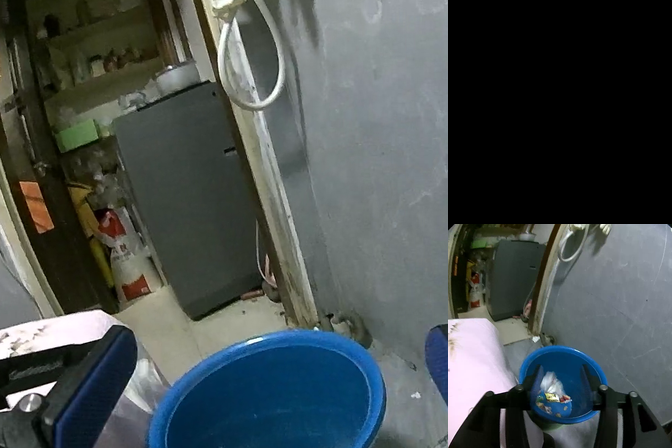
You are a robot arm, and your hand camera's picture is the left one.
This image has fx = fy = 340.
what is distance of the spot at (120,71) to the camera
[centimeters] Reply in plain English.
The camera sees the spot at (120,71) at a depth of 192.2 centimetres.

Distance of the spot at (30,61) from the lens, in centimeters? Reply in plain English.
From the look of it, the spot at (30,61) is 137.6 centimetres from the camera.

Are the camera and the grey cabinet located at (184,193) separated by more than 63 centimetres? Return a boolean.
true

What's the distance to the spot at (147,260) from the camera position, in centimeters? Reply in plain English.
The spot at (147,260) is at a depth of 179.8 centimetres.

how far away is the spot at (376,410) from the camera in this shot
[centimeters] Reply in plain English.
From the look of it, the spot at (376,410) is 25.2 centimetres from the camera.

